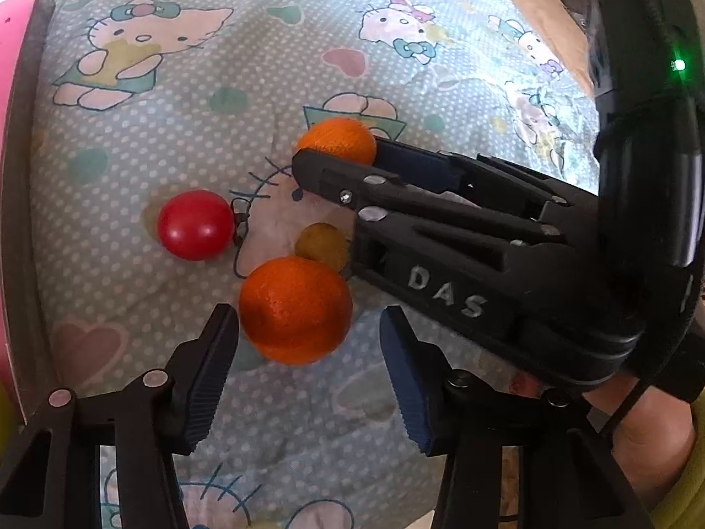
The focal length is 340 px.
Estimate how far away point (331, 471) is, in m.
0.113
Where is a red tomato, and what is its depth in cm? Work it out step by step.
Position in the image: (195, 224)
Endpoints: (195, 190), (195, 260)
Size in pixels = 260 - 190 = 70 px
True size ≈ 2.7 cm
Depth = focal length × true size / size in pixels = 340 × 2.7 / 70 = 13.1 cm
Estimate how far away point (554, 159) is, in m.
0.248
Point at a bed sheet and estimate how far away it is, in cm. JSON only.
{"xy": [208, 32], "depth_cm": 18.6}
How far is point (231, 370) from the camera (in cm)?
12.3
